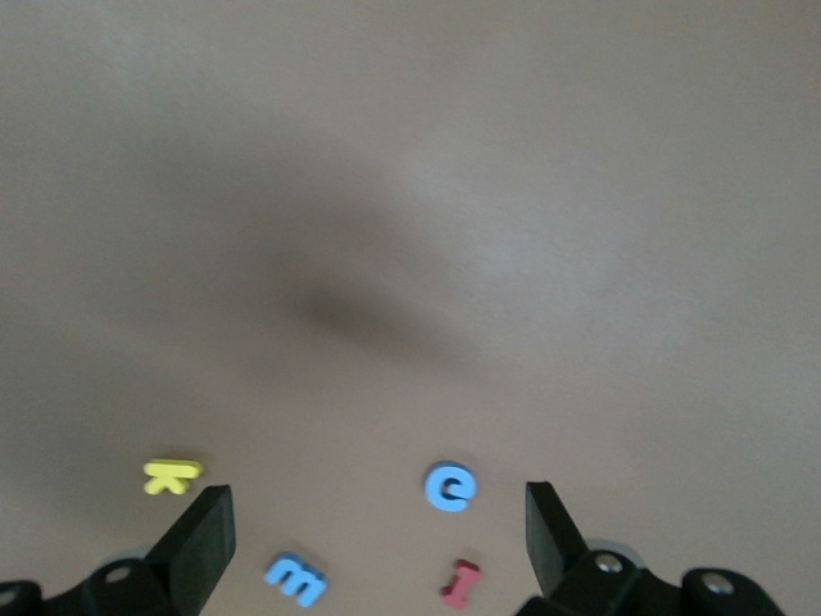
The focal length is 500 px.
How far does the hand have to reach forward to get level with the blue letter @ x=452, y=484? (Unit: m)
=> 0.151 m
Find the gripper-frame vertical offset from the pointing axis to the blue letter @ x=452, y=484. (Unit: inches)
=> Down: 2.8 in
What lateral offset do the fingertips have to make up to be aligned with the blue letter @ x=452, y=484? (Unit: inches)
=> Right: 1.5 in
